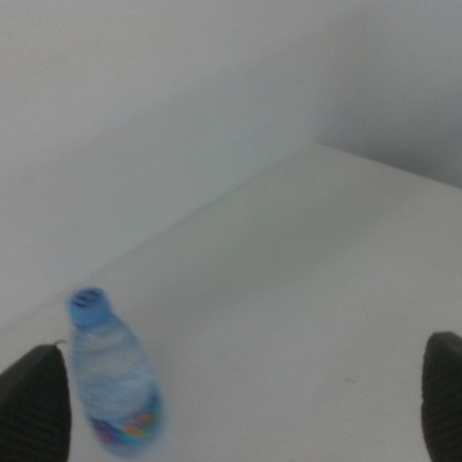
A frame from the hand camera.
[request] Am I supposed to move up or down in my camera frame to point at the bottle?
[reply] down
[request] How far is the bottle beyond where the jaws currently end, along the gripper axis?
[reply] 28 centimetres
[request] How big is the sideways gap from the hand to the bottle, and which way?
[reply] left 9 centimetres
